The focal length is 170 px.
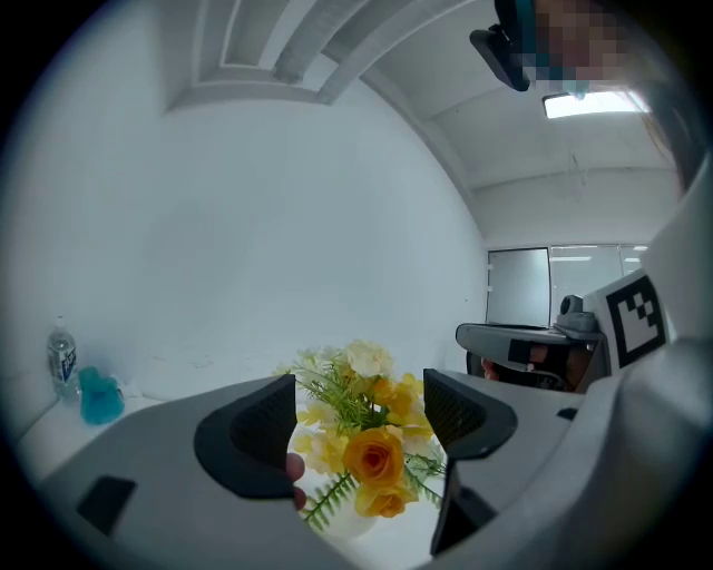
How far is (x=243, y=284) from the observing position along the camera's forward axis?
0.416 meters

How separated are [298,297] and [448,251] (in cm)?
119.7

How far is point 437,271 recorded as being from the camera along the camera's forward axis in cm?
110.7

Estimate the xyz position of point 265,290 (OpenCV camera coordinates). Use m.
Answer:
(-0.274, 0.007, 0.456)

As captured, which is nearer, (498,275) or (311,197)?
(311,197)

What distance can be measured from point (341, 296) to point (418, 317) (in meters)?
0.551

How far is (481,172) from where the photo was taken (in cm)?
197.2

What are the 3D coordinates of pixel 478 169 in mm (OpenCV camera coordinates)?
(1838, -1825, 1957)

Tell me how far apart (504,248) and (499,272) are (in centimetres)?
35.1

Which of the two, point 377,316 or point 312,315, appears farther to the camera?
point 377,316

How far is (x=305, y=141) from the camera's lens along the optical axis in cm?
50.5

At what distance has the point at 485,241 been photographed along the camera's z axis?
2.164 meters

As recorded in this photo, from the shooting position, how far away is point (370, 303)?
0.714 meters

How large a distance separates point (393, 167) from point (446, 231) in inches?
26.74

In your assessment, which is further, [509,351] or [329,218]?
[329,218]

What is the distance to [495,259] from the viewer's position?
6.970 ft

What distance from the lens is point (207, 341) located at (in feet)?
1.151
